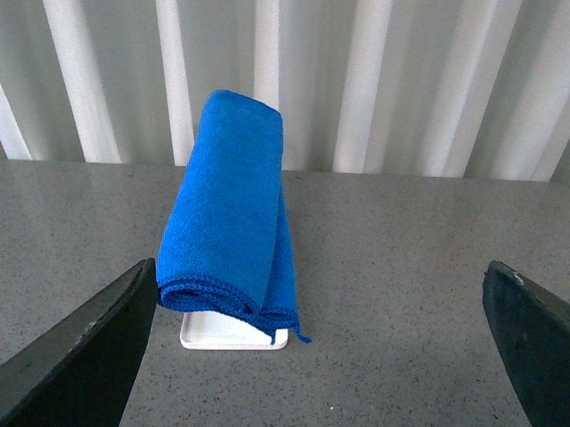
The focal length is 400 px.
Input: What depth does the camera see the towel @ (x=225, y=206) at? Report lengths in cm.
Output: 34.7
Input: What lateral correction lines the TCP up with the towel @ (x=225, y=206)? Report lengths in cm.
Output: left: 5.5
Input: Along the approach axis, how far is the white tray @ (x=222, y=335) ahead of the jaws? Report lengths in cm.
Output: 20.2
Input: Which way, up or down in the wrist camera picture, should the jaws move so they point straight at the white tray @ (x=222, y=335)?
Output: down
Input: In which direction and by how much should the end effector translate sideways to align with the white tray @ (x=222, y=335)? Report lengths in cm.
Output: left: 6.7
